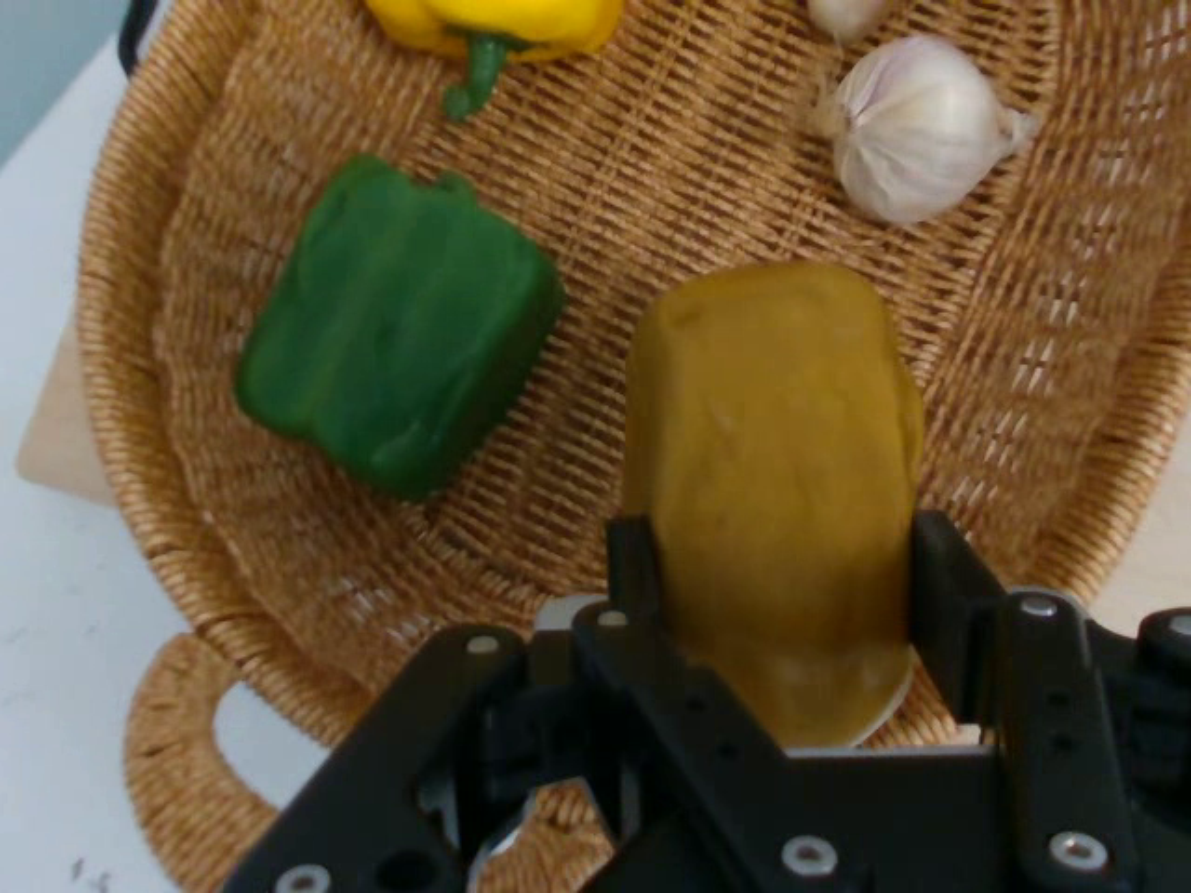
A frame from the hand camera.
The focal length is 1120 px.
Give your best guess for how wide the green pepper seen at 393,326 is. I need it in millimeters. 71 mm.
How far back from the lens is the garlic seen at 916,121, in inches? 12 in.
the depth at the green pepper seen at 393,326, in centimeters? 28 cm.
